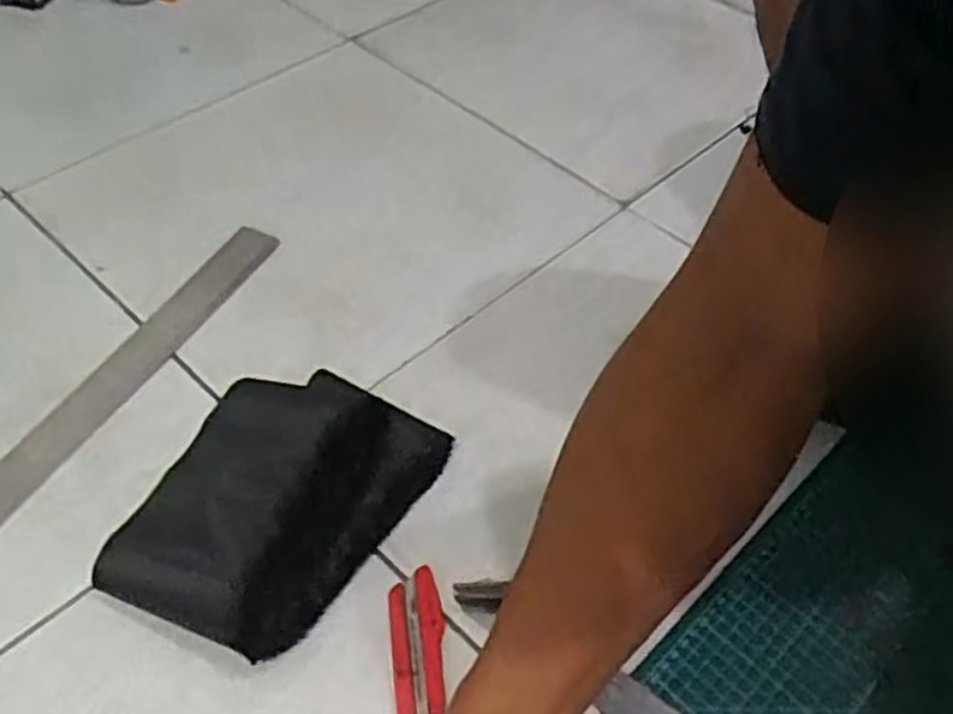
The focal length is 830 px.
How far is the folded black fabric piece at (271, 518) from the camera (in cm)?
54.3
